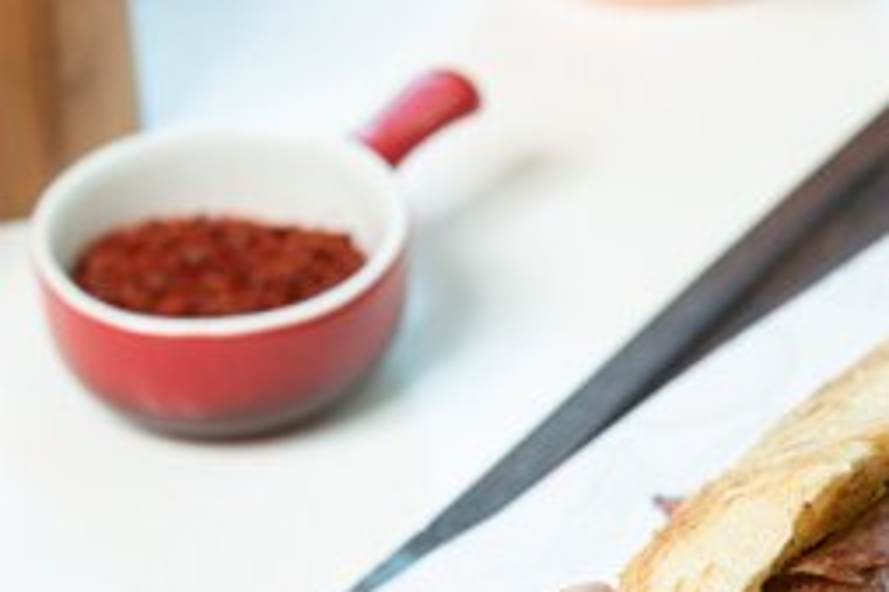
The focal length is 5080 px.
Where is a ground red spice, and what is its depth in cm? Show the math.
Pixel: (211, 264)
Endpoints: (75, 271), (362, 260)
Span in pixels = sqrt((362 - 75)^2 + (271 - 260)^2) = 287 px
Real span ≈ 7.0 cm
Distance from the camera = focal length * real span / span in pixels = 5080 * 7.0 / 287 = 123.9 cm
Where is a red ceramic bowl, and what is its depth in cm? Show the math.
Pixel: (260, 341)
Endpoints: (61, 352), (474, 103)
Span in pixels = sqrt((474 - 61)^2 + (352 - 103)^2) = 482 px
Real span ≈ 11.7 cm
Distance from the camera = focal length * real span / span in pixels = 5080 * 11.7 / 482 = 123.3 cm
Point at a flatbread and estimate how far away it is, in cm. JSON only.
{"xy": [862, 471], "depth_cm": 106.8}
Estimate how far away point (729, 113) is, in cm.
137.4
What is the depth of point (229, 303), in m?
1.235
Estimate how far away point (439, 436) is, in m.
1.249
